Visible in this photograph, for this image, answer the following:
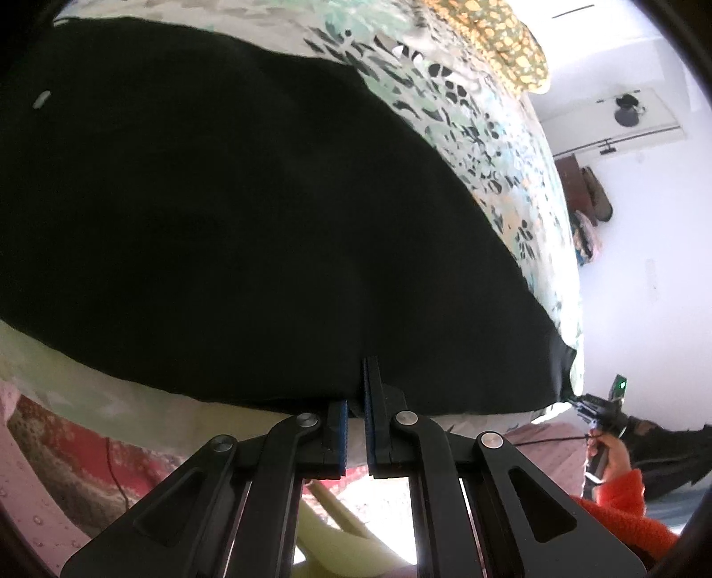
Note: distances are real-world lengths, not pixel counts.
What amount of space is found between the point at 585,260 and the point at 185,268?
233.3cm

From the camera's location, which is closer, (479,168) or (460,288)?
(460,288)

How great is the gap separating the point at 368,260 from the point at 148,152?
0.482ft

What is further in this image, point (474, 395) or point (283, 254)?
point (474, 395)

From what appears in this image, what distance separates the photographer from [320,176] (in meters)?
0.15

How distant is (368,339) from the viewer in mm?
157

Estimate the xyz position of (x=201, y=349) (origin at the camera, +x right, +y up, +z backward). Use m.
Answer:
(-0.070, -0.026, -0.112)

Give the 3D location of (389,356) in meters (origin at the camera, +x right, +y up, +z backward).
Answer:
(0.023, -0.039, -0.167)

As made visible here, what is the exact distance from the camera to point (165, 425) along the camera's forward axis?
103 millimetres

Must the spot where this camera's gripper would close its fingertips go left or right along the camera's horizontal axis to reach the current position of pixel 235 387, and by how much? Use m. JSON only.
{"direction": "left", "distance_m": 0.055}

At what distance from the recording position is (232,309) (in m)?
0.12

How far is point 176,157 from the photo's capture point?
0.368ft

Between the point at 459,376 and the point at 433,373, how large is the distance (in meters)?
0.04

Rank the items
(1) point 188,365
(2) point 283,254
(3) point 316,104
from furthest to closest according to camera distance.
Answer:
(3) point 316,104
(2) point 283,254
(1) point 188,365

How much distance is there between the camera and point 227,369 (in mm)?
116

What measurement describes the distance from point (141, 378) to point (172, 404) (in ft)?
0.07

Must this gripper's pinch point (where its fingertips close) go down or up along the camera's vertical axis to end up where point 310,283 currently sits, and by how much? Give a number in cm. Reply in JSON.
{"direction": "up", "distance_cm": 4.0}

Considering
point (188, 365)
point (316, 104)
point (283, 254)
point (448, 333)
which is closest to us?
point (188, 365)

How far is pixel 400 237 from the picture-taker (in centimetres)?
18.1

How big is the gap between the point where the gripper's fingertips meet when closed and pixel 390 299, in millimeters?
56

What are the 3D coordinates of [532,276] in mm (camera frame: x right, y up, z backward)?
(315, 31, -406)

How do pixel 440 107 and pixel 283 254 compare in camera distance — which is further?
pixel 440 107

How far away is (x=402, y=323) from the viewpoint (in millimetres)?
174

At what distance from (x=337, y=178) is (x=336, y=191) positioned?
0.033 ft

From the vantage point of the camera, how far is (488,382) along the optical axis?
0.797ft

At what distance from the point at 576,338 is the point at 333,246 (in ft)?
2.92

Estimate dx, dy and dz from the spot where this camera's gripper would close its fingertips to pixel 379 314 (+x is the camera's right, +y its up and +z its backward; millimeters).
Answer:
(17, 22, -35)
